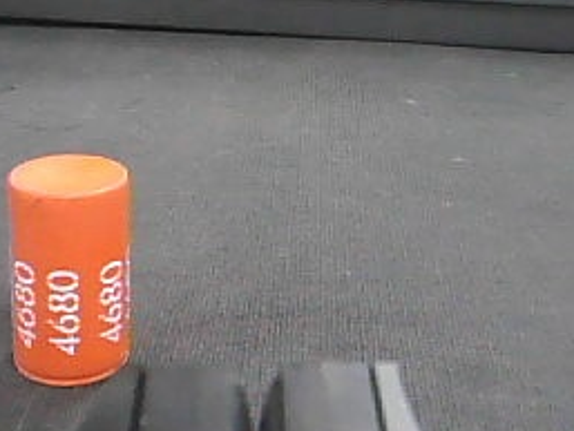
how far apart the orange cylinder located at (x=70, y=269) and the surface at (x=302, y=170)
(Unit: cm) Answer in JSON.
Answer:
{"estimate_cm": 26.3}
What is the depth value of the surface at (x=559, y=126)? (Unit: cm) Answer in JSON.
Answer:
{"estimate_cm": 75.1}
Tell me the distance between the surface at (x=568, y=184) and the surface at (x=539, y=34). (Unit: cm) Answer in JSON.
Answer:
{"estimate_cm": 29.9}
